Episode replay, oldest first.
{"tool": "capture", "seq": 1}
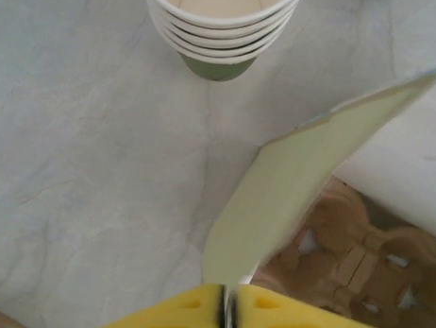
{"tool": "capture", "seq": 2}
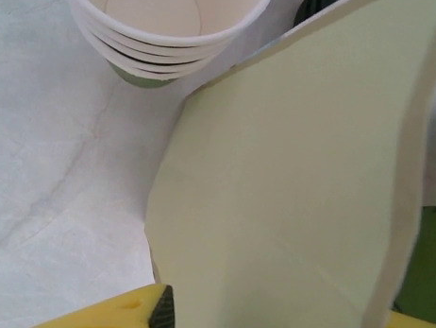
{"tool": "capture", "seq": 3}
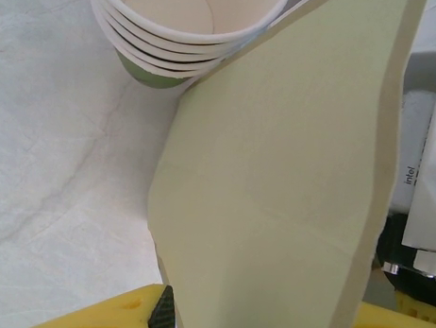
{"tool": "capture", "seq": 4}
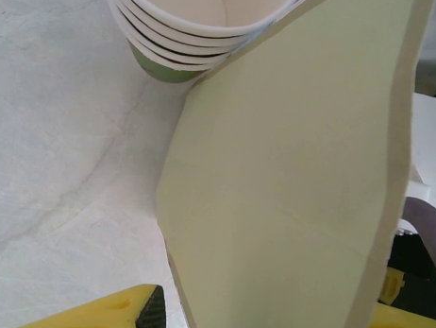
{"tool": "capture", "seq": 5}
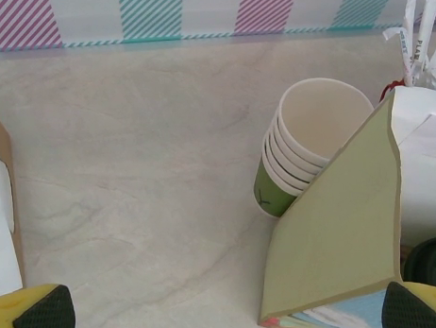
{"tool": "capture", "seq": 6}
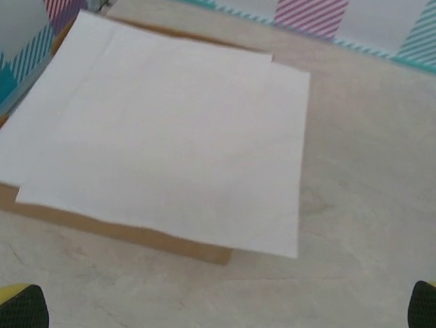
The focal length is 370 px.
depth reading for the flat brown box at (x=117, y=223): 25.2 cm
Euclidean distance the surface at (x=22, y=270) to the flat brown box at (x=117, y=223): 10.2 cm
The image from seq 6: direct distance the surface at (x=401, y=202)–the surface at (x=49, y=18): 46.9 cm
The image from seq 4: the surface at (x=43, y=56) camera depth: 28.8 cm
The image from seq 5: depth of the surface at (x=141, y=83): 51.7 cm
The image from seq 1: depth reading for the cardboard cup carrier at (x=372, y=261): 29.8 cm
